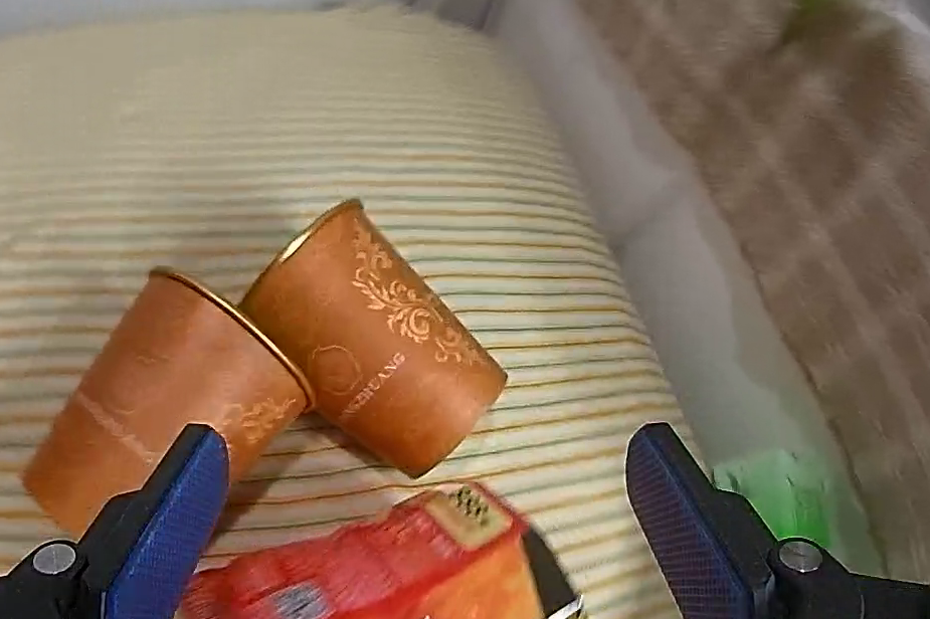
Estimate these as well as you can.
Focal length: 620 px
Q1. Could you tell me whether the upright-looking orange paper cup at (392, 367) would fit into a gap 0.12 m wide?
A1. Yes

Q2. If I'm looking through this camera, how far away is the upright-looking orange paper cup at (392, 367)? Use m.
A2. 0.191

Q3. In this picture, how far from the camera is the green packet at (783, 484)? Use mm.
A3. 206

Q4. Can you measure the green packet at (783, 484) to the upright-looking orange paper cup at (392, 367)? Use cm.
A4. 16.3

